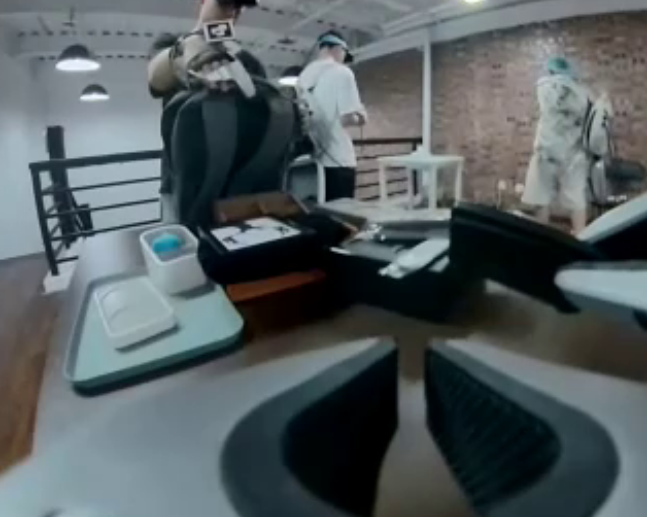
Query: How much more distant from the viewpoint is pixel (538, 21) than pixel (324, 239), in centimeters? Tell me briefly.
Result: Approximately 170.0 centimeters.
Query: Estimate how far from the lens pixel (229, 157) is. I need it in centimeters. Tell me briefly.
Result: Estimated at 66.8 centimeters.
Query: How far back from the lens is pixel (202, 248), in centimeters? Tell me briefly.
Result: Looks like 50.1 centimeters.
